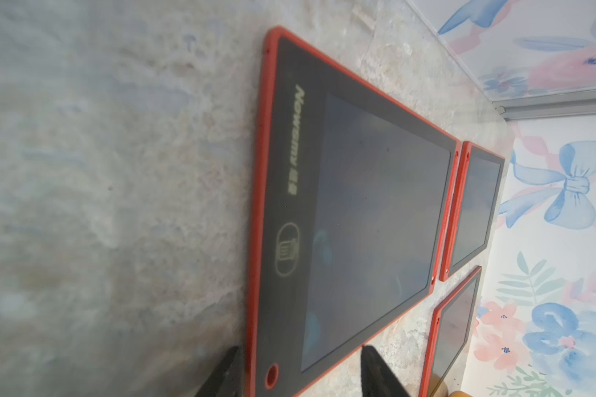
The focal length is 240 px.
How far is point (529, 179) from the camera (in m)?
0.469
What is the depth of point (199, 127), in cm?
7.3
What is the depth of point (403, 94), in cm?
15.1
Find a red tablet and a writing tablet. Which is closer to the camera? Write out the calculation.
Red tablet: at (356, 167), depth ≈ 12.6 cm
Writing tablet: at (479, 176), depth ≈ 30.4 cm
Comparison: 12.6 < 30.4
Closer to the camera: red tablet
